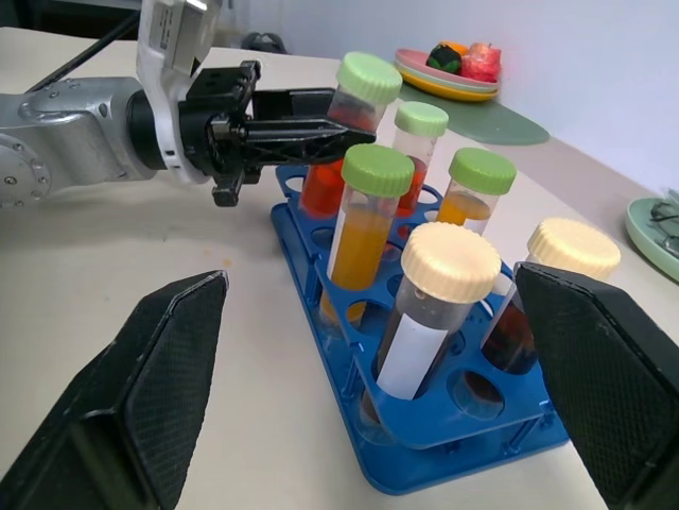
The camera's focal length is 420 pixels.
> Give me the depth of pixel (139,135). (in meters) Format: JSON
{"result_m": 0.244}
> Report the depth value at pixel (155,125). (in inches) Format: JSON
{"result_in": 9.4}
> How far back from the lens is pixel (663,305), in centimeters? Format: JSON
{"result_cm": 34.8}
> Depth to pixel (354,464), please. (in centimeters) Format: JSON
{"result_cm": 19.8}
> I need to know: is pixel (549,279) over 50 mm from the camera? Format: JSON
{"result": true}
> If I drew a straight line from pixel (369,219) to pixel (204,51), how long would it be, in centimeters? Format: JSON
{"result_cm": 13.2}
